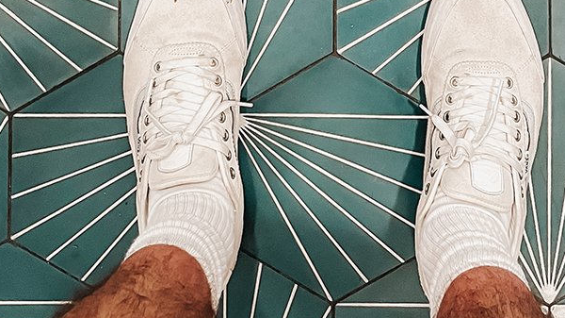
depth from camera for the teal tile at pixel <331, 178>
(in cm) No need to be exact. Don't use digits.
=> Seventy-four centimetres.
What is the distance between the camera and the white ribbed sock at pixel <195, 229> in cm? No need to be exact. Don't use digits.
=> Sixty-five centimetres.
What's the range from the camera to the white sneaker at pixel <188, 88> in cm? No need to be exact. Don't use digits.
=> Seventy-three centimetres.
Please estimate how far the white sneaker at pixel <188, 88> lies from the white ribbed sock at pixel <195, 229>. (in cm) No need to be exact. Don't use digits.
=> Fourteen centimetres.
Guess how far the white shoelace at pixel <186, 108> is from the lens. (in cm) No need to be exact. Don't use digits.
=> Seventy-two centimetres.
